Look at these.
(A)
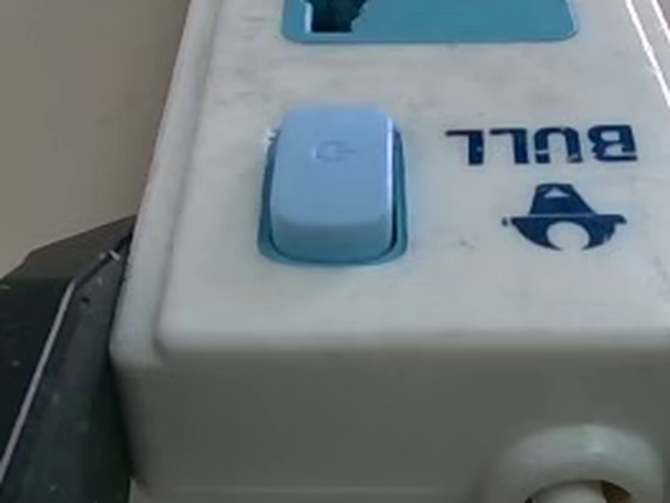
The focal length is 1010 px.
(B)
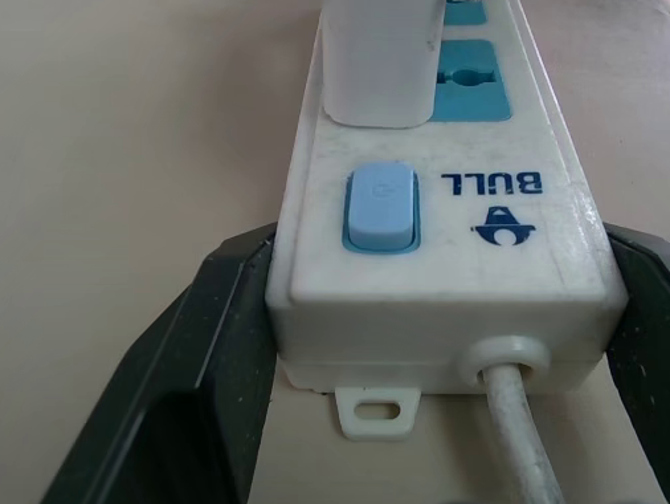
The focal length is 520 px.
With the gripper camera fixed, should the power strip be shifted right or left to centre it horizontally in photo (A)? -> left
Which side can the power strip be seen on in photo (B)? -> right
